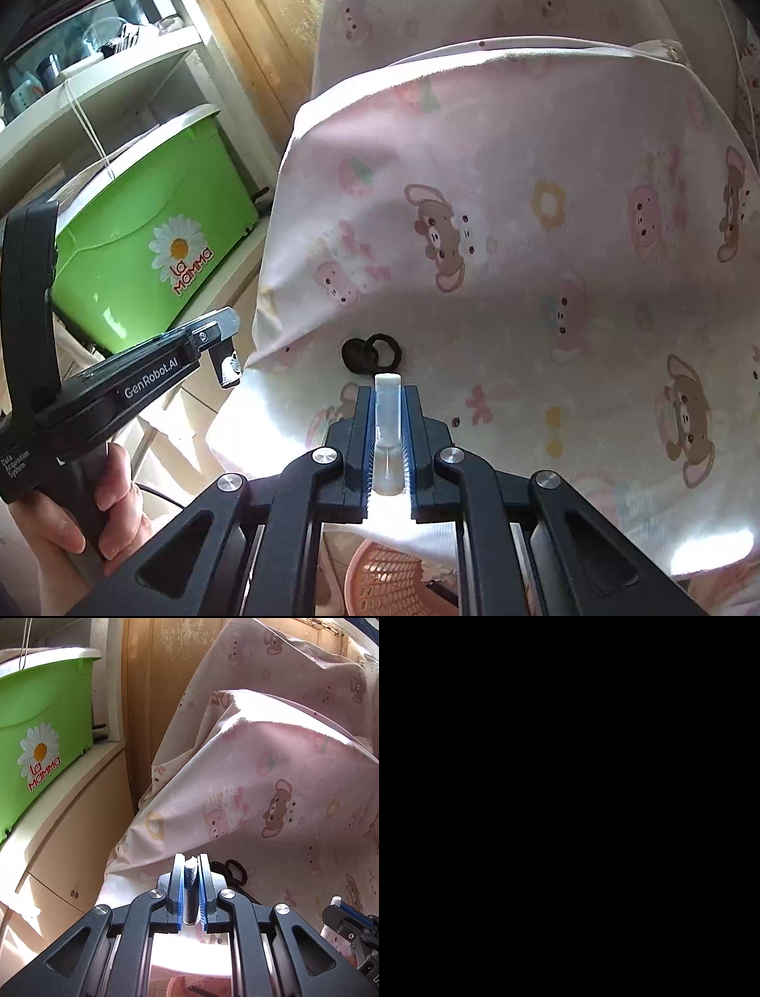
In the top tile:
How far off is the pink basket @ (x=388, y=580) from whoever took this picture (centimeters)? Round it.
35cm
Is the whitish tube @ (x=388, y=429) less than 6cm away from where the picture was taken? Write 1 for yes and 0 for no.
0
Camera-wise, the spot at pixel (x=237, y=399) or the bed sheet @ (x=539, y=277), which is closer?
The bed sheet @ (x=539, y=277)
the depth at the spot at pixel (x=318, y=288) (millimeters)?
271mm
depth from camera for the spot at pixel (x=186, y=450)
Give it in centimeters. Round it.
39cm
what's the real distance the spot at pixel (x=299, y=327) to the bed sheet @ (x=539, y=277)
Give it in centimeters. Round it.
22cm
